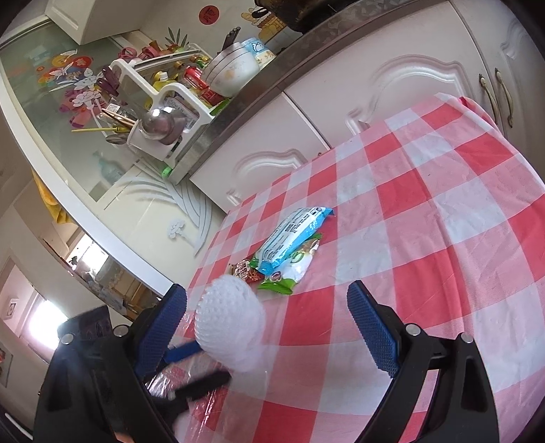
(1) Now determine: the surface at (x=415, y=224) or the blue-and-white wrapper at pixel (x=294, y=235), which is farther from the camera? Use a full sentence.
Solution: Of the surface at (x=415, y=224) and the blue-and-white wrapper at pixel (x=294, y=235), the one farther from the camera is the blue-and-white wrapper at pixel (x=294, y=235).
(2) Which one is less deep in the scene, the surface at (x=300, y=224) or the counter at pixel (x=240, y=118)? Use a full sentence.
Solution: Comparing the surface at (x=300, y=224) with the counter at pixel (x=240, y=118), the nearer to the camera is the surface at (x=300, y=224).
(3) which is nearer, the surface at (x=323, y=270) or the surface at (x=450, y=240)
Use a full sentence.
Solution: Of the surface at (x=323, y=270) and the surface at (x=450, y=240), the one in front from the camera's view is the surface at (x=450, y=240).
(4) What distance is the green wrapper at pixel (x=291, y=274) from the camera at? Use a full sentence.
Solution: From where the picture was taken, the green wrapper at pixel (x=291, y=274) is about 20.9 cm away.
